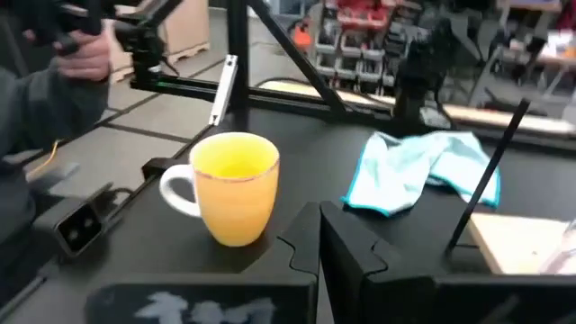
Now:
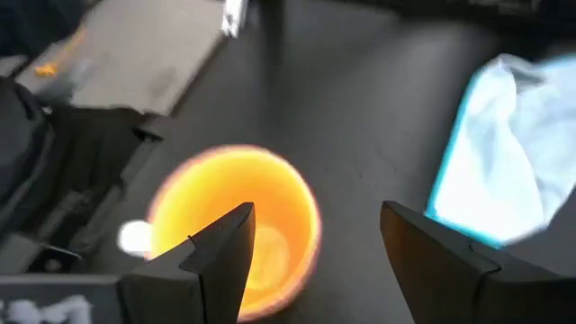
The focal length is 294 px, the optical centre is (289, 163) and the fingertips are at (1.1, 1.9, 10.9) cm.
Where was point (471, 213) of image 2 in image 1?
[370, 199]
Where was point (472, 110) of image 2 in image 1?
[365, 156]
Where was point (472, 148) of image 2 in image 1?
[368, 172]
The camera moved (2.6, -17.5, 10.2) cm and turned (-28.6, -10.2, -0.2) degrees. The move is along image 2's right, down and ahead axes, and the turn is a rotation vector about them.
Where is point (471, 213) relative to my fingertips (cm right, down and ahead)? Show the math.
In image 1: (370, 199)
Lens distortion: small
Corrected for the turn = (370, 199) rotated by (28.6, 10.2, 0.2) degrees = (439, 44)
Disparity in y = 44 − 213 = -169 px
Pixels from centre = 44 − 163 = -119 px
Depth = (focal length × move down − pixels from centre × move ahead) ÷ disparity = (294 × (-17.5) − (-119) × 10.2) ÷ (-169) = (-5145 − (-1213.8)) ÷ (-169) = -3931.2 ÷ (-169) = 23.3 cm
Right of the camera ≈ 14.6 cm
Down from the camera ≈ 4.0 cm
From the fingertips = (right, down, depth) − fingertips = (14.6, 4.0, 23.3) − (1.1, 1.9, 10.9) = (13.5, 2.1, 12.4) cm
Between the fingers? no
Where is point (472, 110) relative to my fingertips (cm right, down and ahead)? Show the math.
In image 1: (365, 156)
Lens distortion: small
Corrected for the turn = (365, 156) rotated by (28.6, 10.2, 0.2) degrees = (443, -13)
Disparity in y = -13 − 110 = -123 px
Pixels from centre = -13 − 163 = -176 px
Depth = (focal length × move down − pixels from centre × move ahead) ÷ disparity = (294 × (-17.5) − (-176) × 10.2) ÷ (-123) = (-5145 − (-1795.2)) ÷ (-123) = -3349.8 ÷ (-123) = 27.2 cm
Right of the camera ≈ 17.1 cm
Down from the camera ≈ -5.0 cm
From the fingertips = (right, down, depth) − fingertips = (17.1, -5.0, 27.2) − (1.1, 1.9, 10.9) = (16.0, -6.9, 16.3) cm
Between the fingers? no
